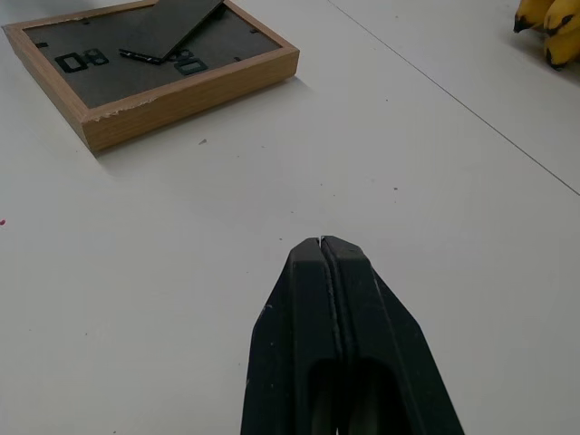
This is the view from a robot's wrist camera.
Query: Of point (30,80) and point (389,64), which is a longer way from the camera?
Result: Farther: point (389,64)
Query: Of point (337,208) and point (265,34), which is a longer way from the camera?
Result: Farther: point (265,34)
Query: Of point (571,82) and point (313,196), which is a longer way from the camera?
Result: Farther: point (571,82)
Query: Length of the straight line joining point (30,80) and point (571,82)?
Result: Looks like 49.9 cm.
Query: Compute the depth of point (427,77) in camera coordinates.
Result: Depth: 32.8 cm.
